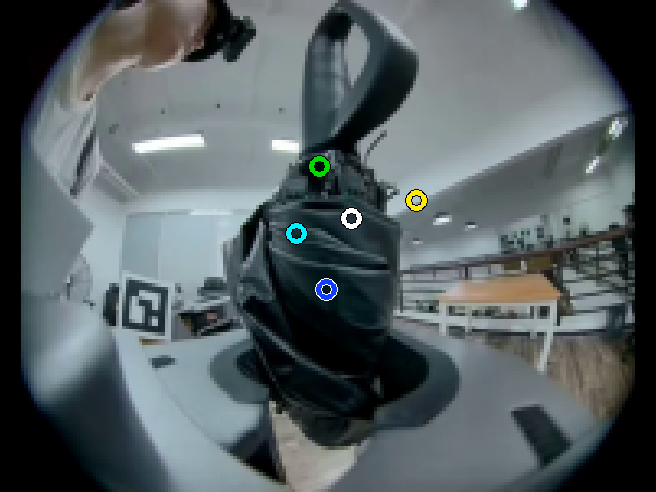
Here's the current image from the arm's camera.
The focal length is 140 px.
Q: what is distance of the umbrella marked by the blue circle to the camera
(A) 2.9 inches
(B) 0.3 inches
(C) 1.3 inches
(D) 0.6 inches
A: A
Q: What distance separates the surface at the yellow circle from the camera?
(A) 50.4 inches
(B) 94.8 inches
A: B
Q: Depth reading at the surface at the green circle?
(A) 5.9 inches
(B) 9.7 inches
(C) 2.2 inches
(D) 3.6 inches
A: D
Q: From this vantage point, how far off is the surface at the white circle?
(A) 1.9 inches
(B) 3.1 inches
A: B
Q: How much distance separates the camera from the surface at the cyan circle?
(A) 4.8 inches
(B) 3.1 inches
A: B
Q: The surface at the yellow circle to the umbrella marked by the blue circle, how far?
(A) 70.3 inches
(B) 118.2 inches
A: B
